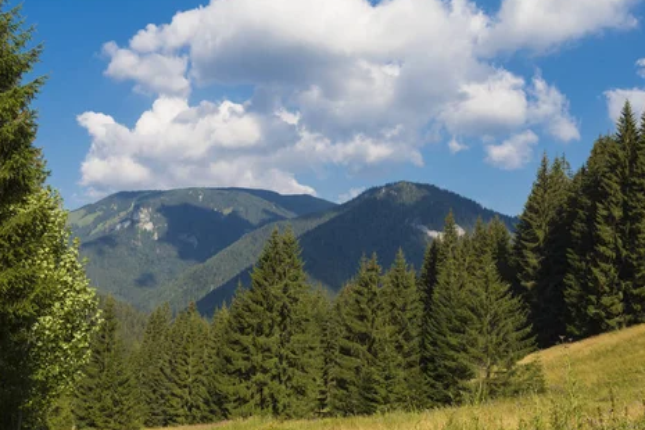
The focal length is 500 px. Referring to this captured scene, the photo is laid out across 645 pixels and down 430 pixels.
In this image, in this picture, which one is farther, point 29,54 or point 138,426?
point 138,426

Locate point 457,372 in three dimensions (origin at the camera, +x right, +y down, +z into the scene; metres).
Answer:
(9.30, 10.83, 34.25)

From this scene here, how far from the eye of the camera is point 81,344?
19555mm

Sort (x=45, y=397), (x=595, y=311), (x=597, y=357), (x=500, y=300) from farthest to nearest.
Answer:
(x=595, y=311) > (x=597, y=357) > (x=500, y=300) > (x=45, y=397)

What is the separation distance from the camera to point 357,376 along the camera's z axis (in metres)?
41.2

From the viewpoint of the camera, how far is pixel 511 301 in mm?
29714

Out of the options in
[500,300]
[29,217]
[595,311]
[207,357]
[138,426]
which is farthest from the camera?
[207,357]

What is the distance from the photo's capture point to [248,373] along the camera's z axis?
41.2 meters

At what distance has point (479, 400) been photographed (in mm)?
6197

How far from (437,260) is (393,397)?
21.9 m

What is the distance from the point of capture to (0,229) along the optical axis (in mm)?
9212

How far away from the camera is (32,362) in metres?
16.7

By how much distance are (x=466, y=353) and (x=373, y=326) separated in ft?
43.8

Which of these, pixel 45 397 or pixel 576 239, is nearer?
pixel 45 397

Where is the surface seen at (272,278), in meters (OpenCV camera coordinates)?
(-4.02, 5.14, 41.10)

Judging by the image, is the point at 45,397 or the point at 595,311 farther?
the point at 595,311

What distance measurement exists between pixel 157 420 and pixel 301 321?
48821mm

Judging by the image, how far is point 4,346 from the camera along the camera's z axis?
12.1 metres

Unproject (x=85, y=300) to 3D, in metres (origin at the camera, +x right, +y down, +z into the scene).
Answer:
(-9.01, 3.24, 19.52)

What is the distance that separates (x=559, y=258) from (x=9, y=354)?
5292cm

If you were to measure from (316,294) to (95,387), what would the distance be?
33.7 m

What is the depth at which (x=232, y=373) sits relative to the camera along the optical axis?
146 feet

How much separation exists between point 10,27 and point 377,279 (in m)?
36.6
